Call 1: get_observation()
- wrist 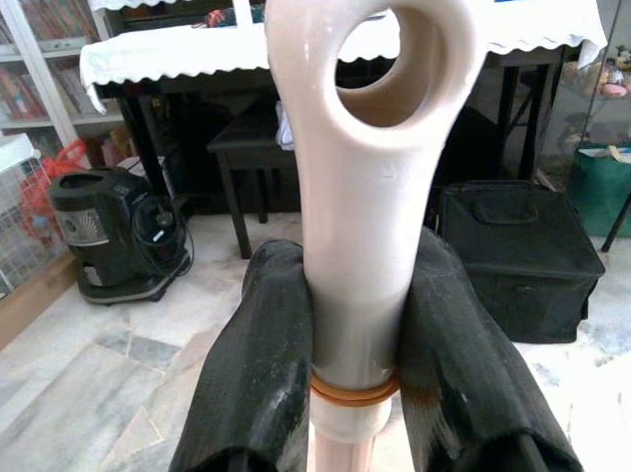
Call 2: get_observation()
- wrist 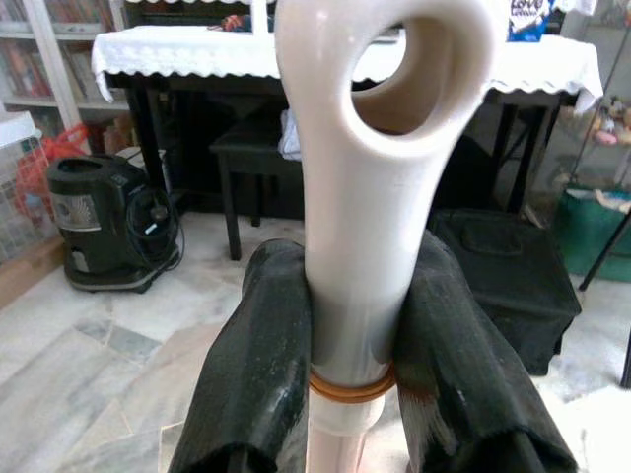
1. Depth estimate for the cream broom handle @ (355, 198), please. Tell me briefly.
About 6.2 cm.
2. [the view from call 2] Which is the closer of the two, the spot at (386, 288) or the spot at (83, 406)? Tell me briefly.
Should be the spot at (386, 288).
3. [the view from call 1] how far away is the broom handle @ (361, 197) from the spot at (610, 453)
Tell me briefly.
Roughly 101.6 cm in a straight line.
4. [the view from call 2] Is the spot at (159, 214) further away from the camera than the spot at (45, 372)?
Yes
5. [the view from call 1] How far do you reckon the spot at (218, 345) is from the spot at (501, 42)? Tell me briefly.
It comes to 120.4 cm.
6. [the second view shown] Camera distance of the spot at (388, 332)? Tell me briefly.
It's about 8.0 cm away.
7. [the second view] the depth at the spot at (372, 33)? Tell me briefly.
About 6.6 cm from the camera.
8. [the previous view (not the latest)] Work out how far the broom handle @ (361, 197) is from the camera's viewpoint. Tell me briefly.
6.3 cm from the camera.
